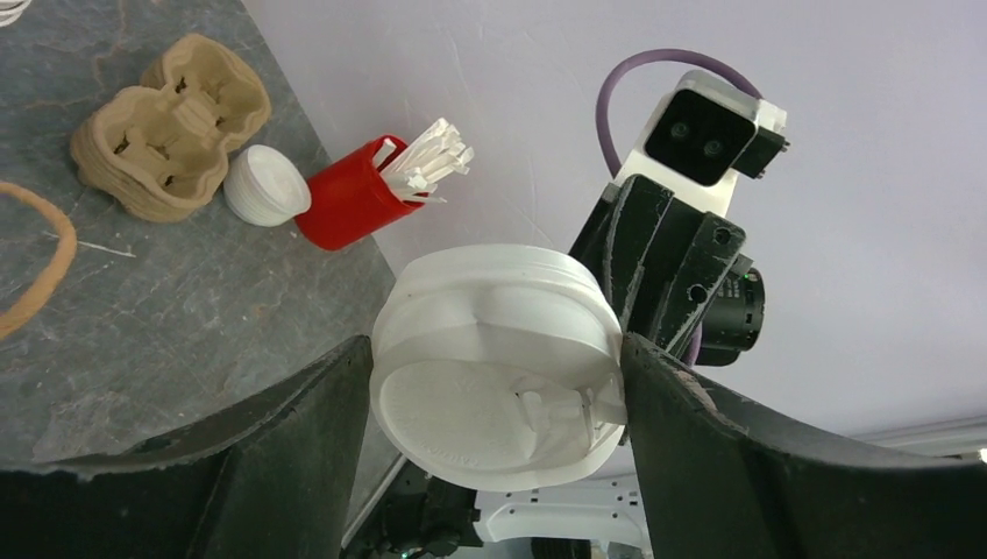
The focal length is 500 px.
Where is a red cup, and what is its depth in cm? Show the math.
Pixel: (357, 204)
Endpoints: (339, 160), (375, 230)
Span in the image = √((375 − 339)² + (230 − 160)²) = 79 px
Real span ≈ 9.8 cm
Distance from the camera = focal length × real span ÷ span in the image = 500 × 9.8 ÷ 79 = 62.0 cm
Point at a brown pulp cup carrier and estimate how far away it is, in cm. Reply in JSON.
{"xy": [153, 144], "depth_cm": 48.7}
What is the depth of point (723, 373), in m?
0.767
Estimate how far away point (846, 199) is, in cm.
63.1
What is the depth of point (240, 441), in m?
0.074
